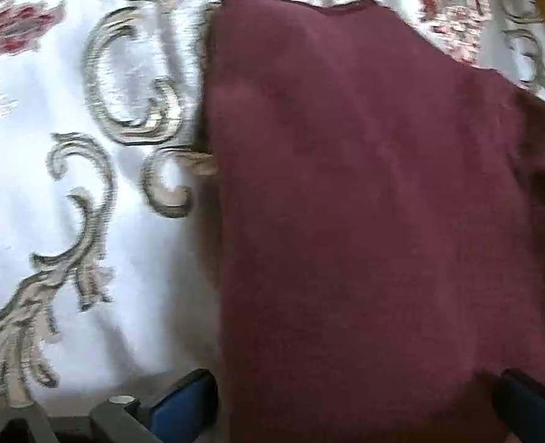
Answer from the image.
Depth estimate for the white bedspread near <14, 148>, please.
17.6 cm

Depth estimate for point <213, 13>, please.
24.2 cm

Depth estimate for the maroon garment near <370, 222>, please.
16.1 cm

Depth estimate for point <430, 304>, please.
14.7 cm

Depth estimate for point <543, 8>, please.
37.4 cm

Depth estimate for point <372, 188>, please.
16.9 cm

Out of point <69, 180> and point <37, 413>, which is closer in?
point <37, 413>

distance camera point <450, 199>
18.0 cm

